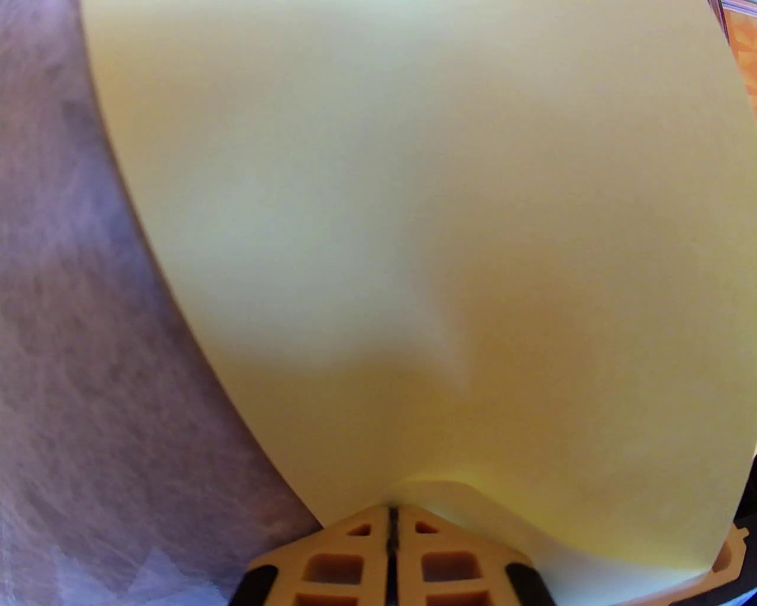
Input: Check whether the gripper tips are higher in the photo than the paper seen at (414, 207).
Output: no
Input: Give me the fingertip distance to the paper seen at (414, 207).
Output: about 7.3 cm
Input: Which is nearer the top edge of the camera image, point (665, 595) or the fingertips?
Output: the fingertips
